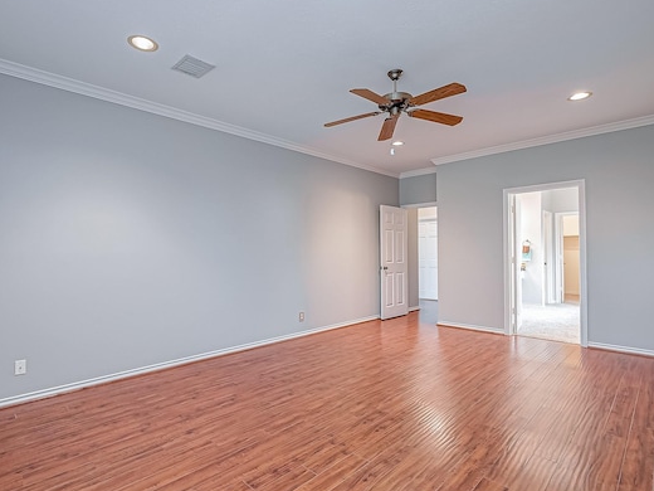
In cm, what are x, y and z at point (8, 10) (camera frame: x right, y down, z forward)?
(-208, -152, 228)

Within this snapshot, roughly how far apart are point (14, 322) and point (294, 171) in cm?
362

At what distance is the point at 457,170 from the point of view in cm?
596

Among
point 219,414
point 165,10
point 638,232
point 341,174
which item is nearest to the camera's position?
point 165,10

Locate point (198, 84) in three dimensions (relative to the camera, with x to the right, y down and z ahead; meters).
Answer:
(-1.21, -1.50, 3.35)

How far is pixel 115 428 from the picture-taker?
2.56 m

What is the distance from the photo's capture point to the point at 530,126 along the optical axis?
4591mm

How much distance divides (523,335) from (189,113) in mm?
5441

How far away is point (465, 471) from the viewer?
2.09 m

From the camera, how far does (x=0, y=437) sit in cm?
241

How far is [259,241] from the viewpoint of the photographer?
4.76 meters

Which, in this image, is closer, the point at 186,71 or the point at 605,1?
the point at 605,1

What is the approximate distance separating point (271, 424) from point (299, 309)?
266cm

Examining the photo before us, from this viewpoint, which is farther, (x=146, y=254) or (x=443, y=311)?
(x=443, y=311)

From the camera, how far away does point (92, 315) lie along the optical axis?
10.9 ft

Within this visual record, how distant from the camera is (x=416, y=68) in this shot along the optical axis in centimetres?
308

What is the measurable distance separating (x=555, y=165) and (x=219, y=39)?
15.1ft

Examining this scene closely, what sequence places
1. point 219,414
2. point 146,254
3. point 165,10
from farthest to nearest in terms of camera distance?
point 146,254 > point 219,414 > point 165,10

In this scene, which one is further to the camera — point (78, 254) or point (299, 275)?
point (299, 275)

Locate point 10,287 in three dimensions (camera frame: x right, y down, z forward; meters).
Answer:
(-2.64, 0.35, 2.91)

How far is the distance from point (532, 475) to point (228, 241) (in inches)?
142

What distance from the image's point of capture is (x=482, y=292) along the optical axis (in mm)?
5681

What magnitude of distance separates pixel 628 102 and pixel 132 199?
5266 mm
